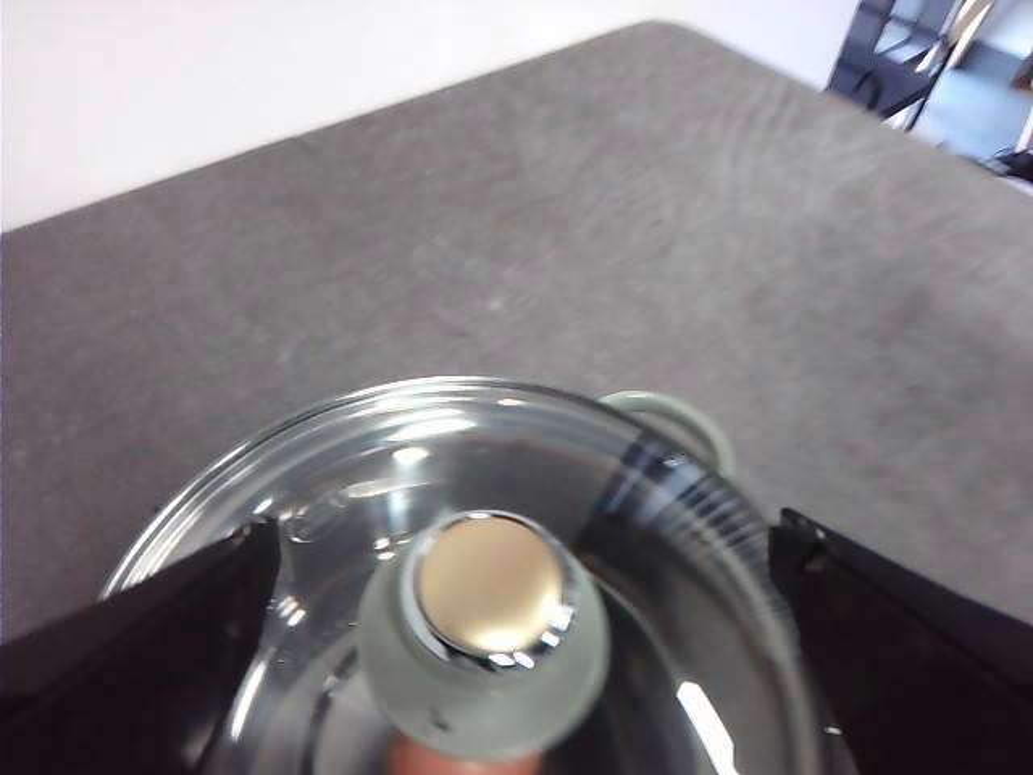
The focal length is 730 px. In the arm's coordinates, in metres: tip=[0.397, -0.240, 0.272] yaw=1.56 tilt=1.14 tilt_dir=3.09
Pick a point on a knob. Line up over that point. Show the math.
Knob: pixel (493, 620)
Going straight down, the gripper lands at: (505, 713)
Gap right in the picture ≈ -0.004 m
Gap up in the picture ≈ 0.017 m
Picture right, in the arm's axes = (cos(yaw), sin(yaw)) = (cos(1.56), sin(1.56)) = (0.011, 1.000)
Picture up, in the arm's axes = (-sin(yaw), cos(yaw)) = (-1.000, 0.011)
Move = gap right × picture right + gap up × picture up = -0.004 × (0.011, 1.000) + 0.017 × (-1.000, 0.011) = (-0.017, -0.004) m
Target = tip + move = (0.397, -0.240) + (-0.017, -0.004) = (0.380, -0.244) m
Distance to move = √((-0.017)² + (-0.004)²) = 0.017 m
Lined up already (within 0.02 m)? 0.017 < 0.02, so yes
